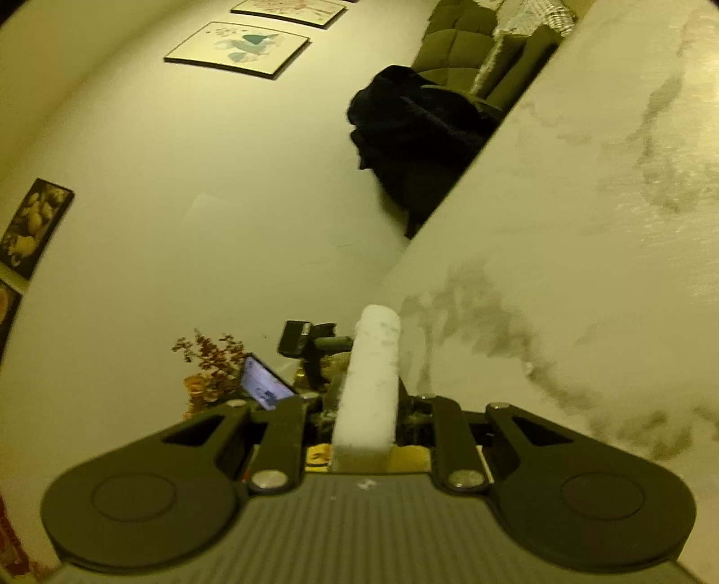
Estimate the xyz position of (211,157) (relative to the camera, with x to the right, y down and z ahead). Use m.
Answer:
(-0.577, -0.524, 1.048)

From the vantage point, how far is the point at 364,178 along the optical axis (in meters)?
1.19

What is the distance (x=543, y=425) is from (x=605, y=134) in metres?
0.17

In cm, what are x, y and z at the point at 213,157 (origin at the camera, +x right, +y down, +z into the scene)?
(-57.0, -52.2, 104.9)

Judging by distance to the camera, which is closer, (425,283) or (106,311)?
(425,283)

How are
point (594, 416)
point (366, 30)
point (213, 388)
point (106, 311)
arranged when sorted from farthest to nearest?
point (366, 30) > point (106, 311) > point (213, 388) > point (594, 416)

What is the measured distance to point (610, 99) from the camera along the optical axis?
0.14 metres

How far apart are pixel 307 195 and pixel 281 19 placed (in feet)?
4.61

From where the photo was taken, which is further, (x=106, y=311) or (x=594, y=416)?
(x=106, y=311)

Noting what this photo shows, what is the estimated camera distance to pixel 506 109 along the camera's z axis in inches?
30.12

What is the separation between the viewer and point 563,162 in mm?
184

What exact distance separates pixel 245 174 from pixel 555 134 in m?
1.09

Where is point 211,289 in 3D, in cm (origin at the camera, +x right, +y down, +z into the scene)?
(-47.2, -3.5, 92.5)

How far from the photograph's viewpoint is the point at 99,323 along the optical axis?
31.00 inches

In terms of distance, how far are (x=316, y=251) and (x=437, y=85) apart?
0.66 meters

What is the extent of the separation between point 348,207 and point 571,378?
3.518 feet

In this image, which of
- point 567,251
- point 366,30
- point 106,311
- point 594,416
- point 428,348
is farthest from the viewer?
point 366,30

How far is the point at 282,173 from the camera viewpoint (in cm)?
110.4

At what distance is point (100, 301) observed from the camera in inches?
31.70

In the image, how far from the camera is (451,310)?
0.30 metres

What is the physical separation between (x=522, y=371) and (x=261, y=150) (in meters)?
1.21

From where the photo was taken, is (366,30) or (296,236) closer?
(296,236)

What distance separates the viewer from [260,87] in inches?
47.64
